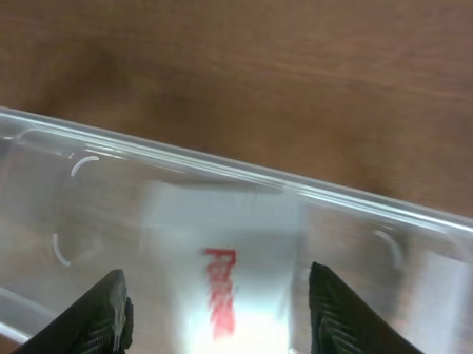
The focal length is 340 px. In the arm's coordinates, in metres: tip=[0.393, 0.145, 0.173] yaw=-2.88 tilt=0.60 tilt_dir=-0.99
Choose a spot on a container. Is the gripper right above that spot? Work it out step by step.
Container: pixel (93, 200)
Where the gripper would land: (252, 238)
Error right in the image ≈ -0.142 m
Error up in the image ≈ 0.030 m
Image right, in the arm's axes = (cos(yaw), sin(yaw)) = (cos(-2.88), sin(-2.88)) = (-0.966, -0.259)
Image up, in the arm's axes = (-sin(yaw), cos(yaw)) = (0.259, -0.966)
Move = error right * image right + error up * image up = -0.142 * (-0.966, -0.259) + 0.030 * (0.259, -0.966) = (0.145, 0.008) m
New position = tip + move = (0.393, 0.145) + (0.145, 0.008) = (0.538, 0.153) m
Length of the move = sqrt(0.145^2 + 0.008^2) = 0.145 m
Lined up (within 0.02 m)? 0.145 >= 0.02, so no
